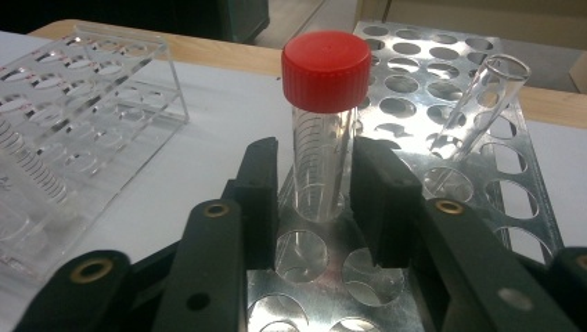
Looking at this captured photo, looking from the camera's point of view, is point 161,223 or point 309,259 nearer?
point 309,259

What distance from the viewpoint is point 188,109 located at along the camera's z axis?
10.81 inches

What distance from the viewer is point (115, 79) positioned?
0.181 meters

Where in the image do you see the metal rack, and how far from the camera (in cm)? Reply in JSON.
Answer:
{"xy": [443, 83], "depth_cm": 17.3}

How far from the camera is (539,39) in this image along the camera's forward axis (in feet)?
3.805

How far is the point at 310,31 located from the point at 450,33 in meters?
2.022

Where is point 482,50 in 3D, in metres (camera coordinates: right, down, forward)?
(0.127, -0.078, 0.201)

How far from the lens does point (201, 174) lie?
222 mm

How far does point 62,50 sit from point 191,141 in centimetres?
10.4

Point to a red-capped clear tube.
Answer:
[326,125]

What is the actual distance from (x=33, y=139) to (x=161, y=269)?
133mm

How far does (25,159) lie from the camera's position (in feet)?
0.474

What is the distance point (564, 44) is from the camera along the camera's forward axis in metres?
1.149

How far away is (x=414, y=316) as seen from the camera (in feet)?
0.284

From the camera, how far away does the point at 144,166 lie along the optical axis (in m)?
0.226

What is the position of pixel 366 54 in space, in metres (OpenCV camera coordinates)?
(0.015, -0.023, 0.062)

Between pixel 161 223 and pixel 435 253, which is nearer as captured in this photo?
pixel 435 253

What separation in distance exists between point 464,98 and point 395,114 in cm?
3.7
